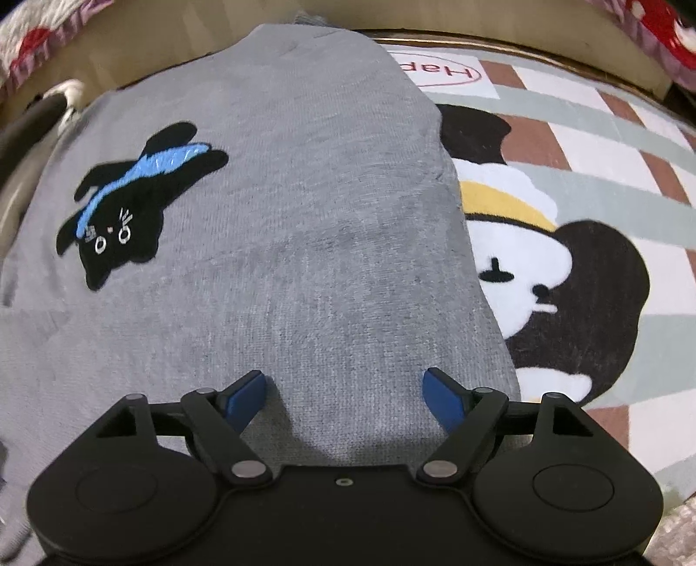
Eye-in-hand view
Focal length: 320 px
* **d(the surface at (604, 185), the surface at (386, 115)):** 20.4 cm.
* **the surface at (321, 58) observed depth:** 30.3 cm.
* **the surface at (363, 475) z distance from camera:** 5.5 cm.
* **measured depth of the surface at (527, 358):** 15.9 cm.
